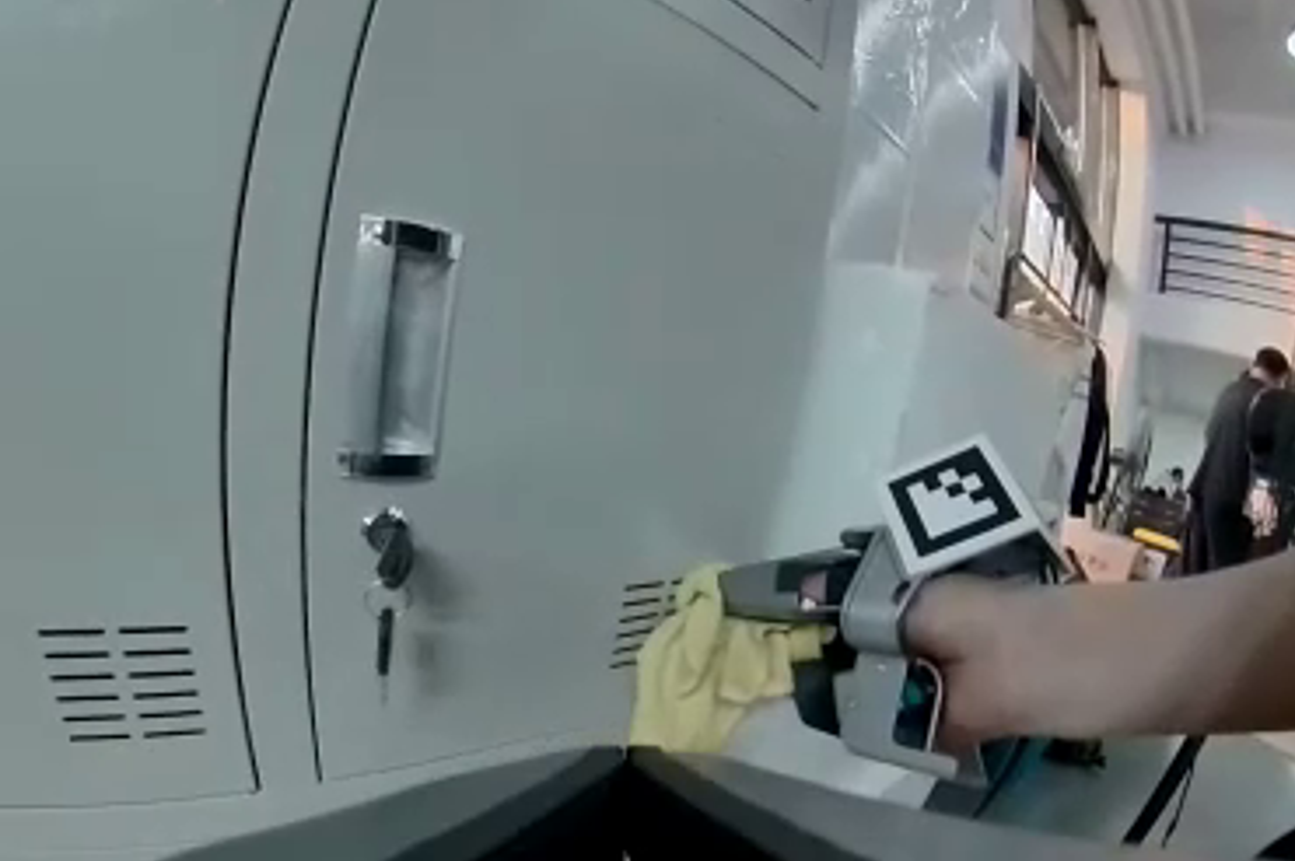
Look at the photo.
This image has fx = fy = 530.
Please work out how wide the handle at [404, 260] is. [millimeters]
40 millimeters
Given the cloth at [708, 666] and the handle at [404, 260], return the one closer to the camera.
The handle
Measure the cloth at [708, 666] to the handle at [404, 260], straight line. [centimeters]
27.2 centimeters
